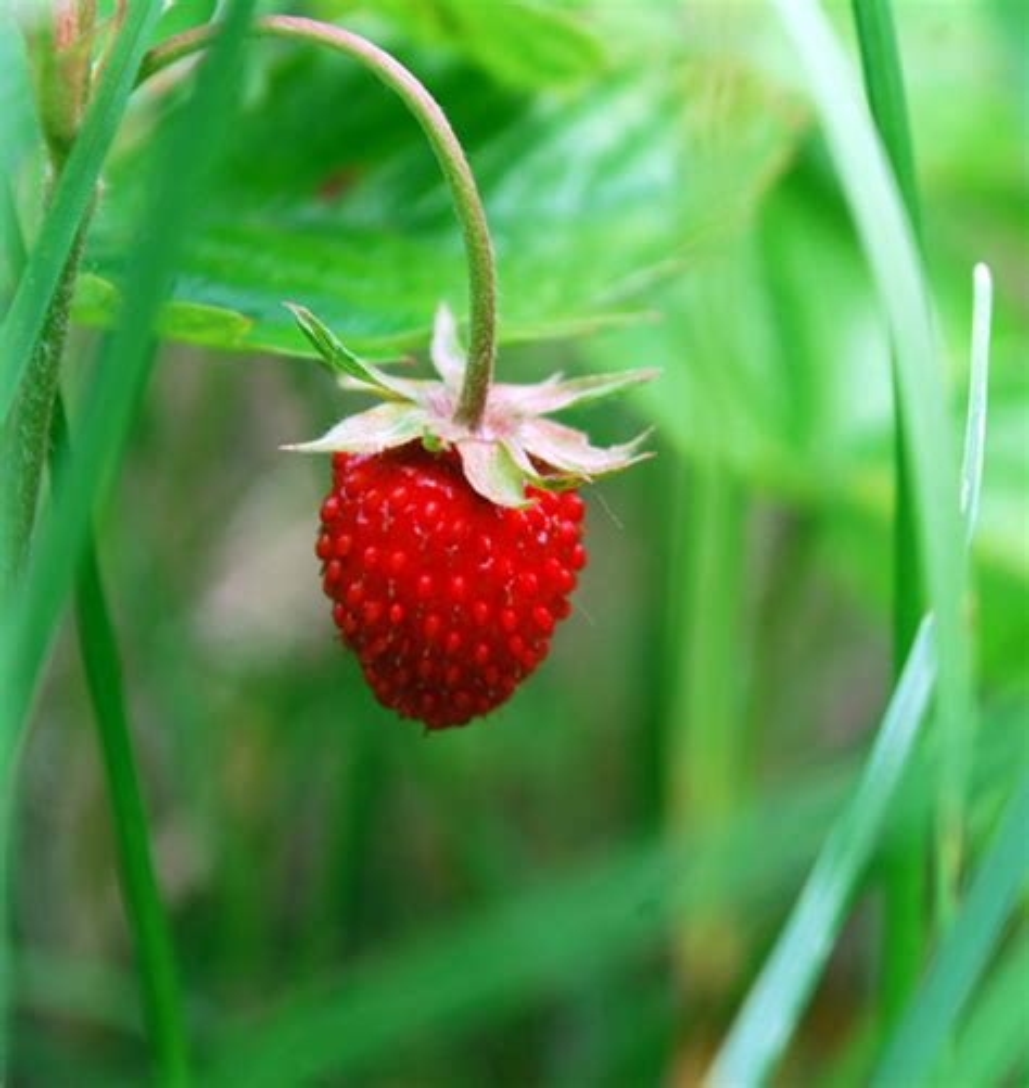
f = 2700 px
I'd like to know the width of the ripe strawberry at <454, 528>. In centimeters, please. 1.2
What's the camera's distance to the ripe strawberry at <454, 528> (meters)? 0.128
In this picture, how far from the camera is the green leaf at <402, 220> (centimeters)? 16.3
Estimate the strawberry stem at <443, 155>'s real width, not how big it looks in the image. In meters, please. 0.001
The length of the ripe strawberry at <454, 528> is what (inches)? 0.8
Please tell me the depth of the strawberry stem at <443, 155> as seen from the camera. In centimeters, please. 11.9
